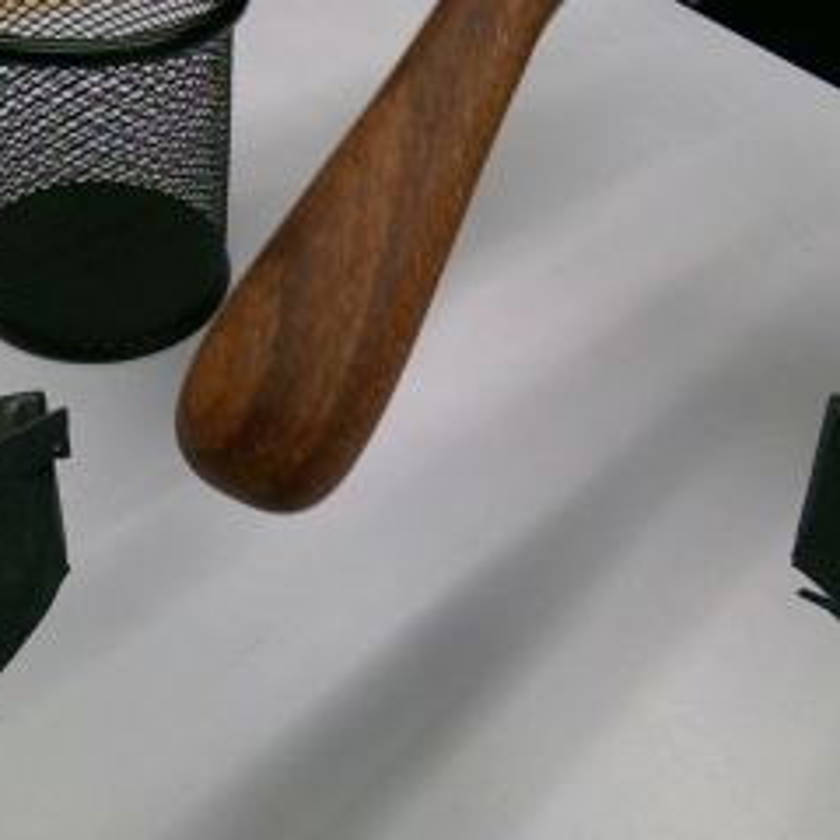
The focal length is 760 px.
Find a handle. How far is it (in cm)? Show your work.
Position in the image: (302, 358)
Opposite edges: (298, 200), (442, 272)
Size in pixels = sqrt((442 - 298)**2 + (272 - 200)**2) = 161 px
Real size ~ 2.5 cm
Depth = focal length * real size / size in pixels = 760 * 2.5 / 161 = 11.8 cm
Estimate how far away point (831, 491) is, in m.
0.085
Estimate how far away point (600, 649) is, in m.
0.199
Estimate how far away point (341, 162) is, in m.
0.117
